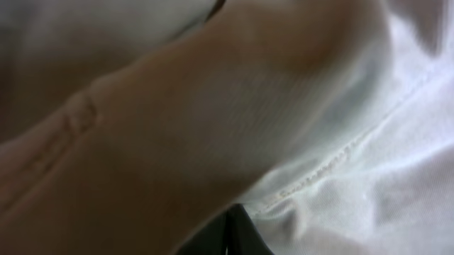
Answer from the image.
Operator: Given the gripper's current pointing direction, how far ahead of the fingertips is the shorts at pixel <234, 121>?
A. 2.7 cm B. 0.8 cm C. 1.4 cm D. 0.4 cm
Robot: A. 2.7 cm
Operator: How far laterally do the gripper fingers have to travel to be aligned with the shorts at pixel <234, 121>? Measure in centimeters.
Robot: 0.4 cm right
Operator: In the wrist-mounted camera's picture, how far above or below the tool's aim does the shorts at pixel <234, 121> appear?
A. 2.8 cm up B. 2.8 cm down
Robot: A. 2.8 cm up
